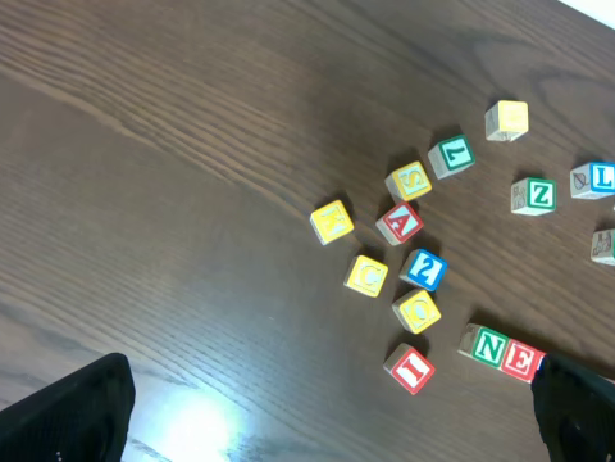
Give the 3D distance separating the point at 341,66 and the point at 602,96.
[A] 290 mm
[B] 618 mm
=> A
Give the 3D distance separating the point at 154,35 and the point at 456,35.
[A] 314 mm
[B] 196 mm
=> A
Give the 3D distance separating the point at 237,299 and the point at 385,370.
[A] 41 mm
[B] 154 mm
[C] 298 mm
[D] 80 mm
=> B
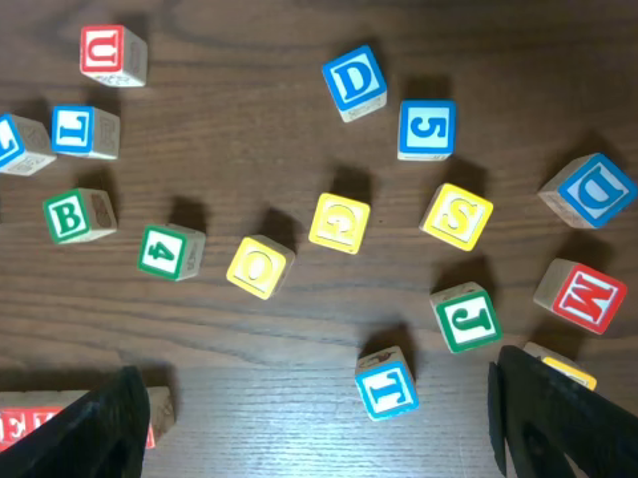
Give the 3D distance separating the point at 243,328 and the point at 447,207.
[A] 156 mm
[B] 246 mm
=> A
Give the 3D distance separating the point at 378,331 and the point at 327,140.
[A] 205 mm
[B] 82 mm
[C] 129 mm
=> C
Give the 3D distance separating the point at 534,275 and the point at 9,100.
[A] 389 mm
[B] 239 mm
=> A
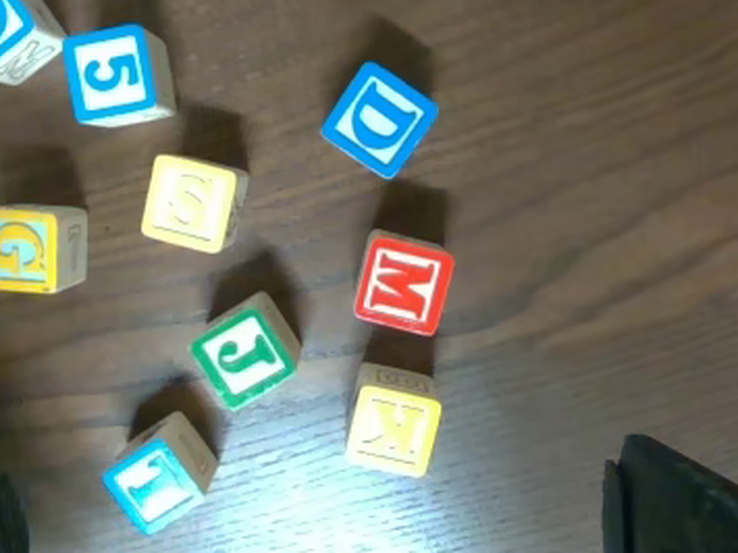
Give the 3D distance separating the point at 136,346 and the point at 635,215.
[A] 144 mm
[B] 206 mm
=> B
Give the 3D distance separating the point at 134,356 and the point at 306,190.
[A] 100 mm
[B] 144 mm
=> A
Give the 3D distance separating the point at 402,277 and the point at 722,34.
[A] 809 mm
[B] 463 mm
[C] 265 mm
[D] 151 mm
=> D
